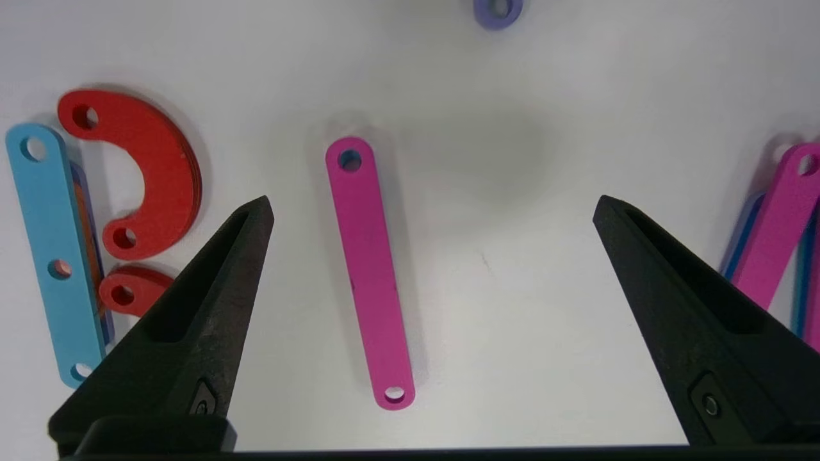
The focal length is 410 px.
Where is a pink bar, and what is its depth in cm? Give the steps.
Position in the image: (354, 181)
Edge pixels: (350, 277), (393, 269)
Span in the image = √((393 − 350)² + (277 − 269)²) = 44 px
True span ≈ 1.9 cm
Depth = focal length × true span / span in the image = 410 × 1.9 / 44 = 17.7 cm
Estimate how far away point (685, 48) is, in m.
0.17
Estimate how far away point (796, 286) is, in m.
0.20
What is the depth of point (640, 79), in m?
0.17
